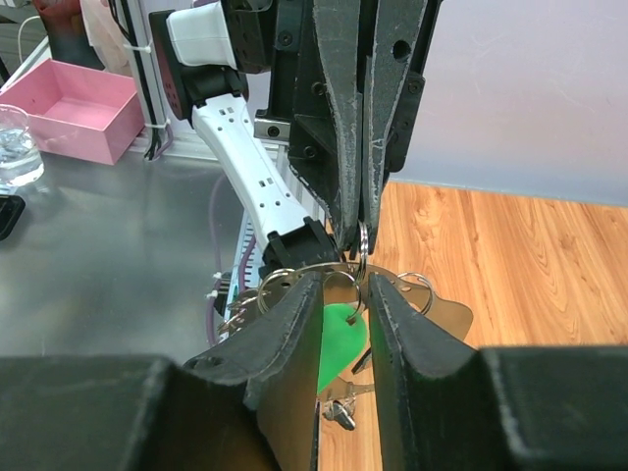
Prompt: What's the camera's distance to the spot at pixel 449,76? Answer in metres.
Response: Close to 0.640 metres.

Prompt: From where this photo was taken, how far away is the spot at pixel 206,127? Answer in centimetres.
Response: Approximately 51.4 centimetres.

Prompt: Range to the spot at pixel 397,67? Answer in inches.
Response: 6.4 inches from the camera.

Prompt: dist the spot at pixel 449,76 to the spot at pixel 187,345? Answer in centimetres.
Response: Best guess: 54.5 centimetres.

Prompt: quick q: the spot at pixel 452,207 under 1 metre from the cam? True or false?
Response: True.

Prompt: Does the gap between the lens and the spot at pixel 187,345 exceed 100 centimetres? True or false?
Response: False.

